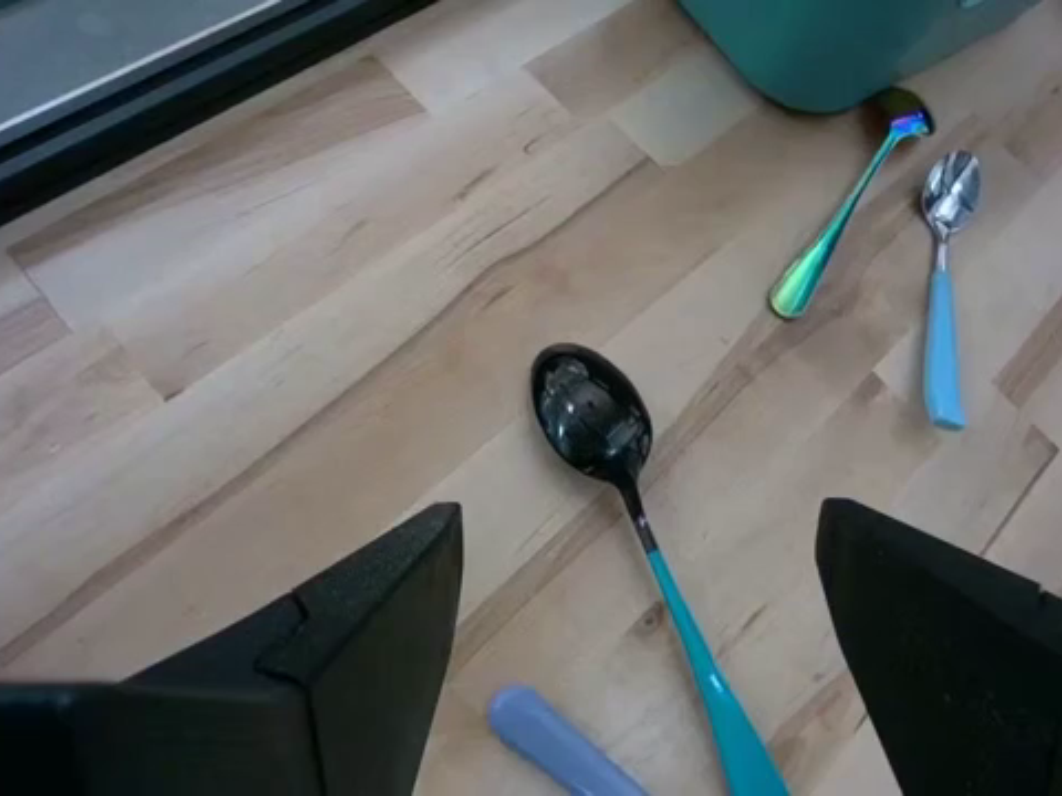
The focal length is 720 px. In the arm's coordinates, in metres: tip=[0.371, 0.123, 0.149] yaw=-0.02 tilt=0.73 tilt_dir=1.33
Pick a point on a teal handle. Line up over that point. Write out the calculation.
Teal handle: at (726, 708)
Spot straight below the gripper: (520, 613)
Gap right in the picture ≈ 0.074 m
Gap up in the picture ≈ -0.033 m
Picture right, in the arm's axes = (cos(yaw), sin(yaw)) = (cos(-0.02), sin(-0.02)) = (1.000, -0.020)
Picture up, in the arm's axes = (-sin(yaw), cos(yaw)) = (0.020, 1.000)
Move = gap right × picture right + gap up × picture up = 0.074 × (1.000, -0.020) + (-0.033) × (0.020, 1.000) = (0.073, -0.034) m
Goal = tip + move = (0.371, 0.123) + (0.073, -0.034) = (0.444, 0.089) m
Distance to move = √(0.073² + (-0.034)²) = 0.081 m
Lined up already (within 0.02 m)? 0.081 ≥ 0.02, so no
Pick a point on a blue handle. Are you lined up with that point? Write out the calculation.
Blue handle: at (941, 346)
Spot straight below the gripper: (520, 613)
Gap right in the picture ≈ 0.187 m
Gap up in the picture ≈ 0.119 m
Picture right, in the arm's axes = (cos(yaw), sin(yaw)) = (cos(-0.02), sin(-0.02)) = (1.000, -0.020)
Picture up, in the arm's axes = (-sin(yaw), cos(yaw)) = (0.020, 1.000)
Move = gap right × picture right + gap up × picture up = 0.187 × (1.000, -0.020) + 0.119 × (0.020, 1.000) = (0.189, 0.115) m
Goal = tip + move = (0.371, 0.123) + (0.189, 0.115) = (0.560, 0.238) m
Distance to move = √(0.189² + 0.115²) = 0.221 m
Lined up (within 0.02 m)? 0.221 ≥ 0.02, so no
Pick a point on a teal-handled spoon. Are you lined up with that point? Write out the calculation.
Teal-handled spoon: at (903, 107)
Spot straight below the gripper: (520, 613)
Gap right in the picture ≈ 0.193 m
Gap up in the picture ≈ 0.258 m
Picture right, in the arm's axes = (cos(yaw), sin(yaw)) = (cos(-0.02), sin(-0.02)) = (1.000, -0.020)
Picture up, in the arm's axes = (-sin(yaw), cos(yaw)) = (0.020, 1.000)
Move = gap right × picture right + gap up × picture up = 0.193 × (1.000, -0.020) + 0.258 × (0.020, 1.000) = (0.198, 0.254) m
Goal = tip + move = (0.371, 0.123) + (0.198, 0.254) = (0.569, 0.377) m
Distance to move = √(0.198² + 0.254²) = 0.322 m
Lined up (within 0.02 m)? 0.322 ≥ 0.02, so no
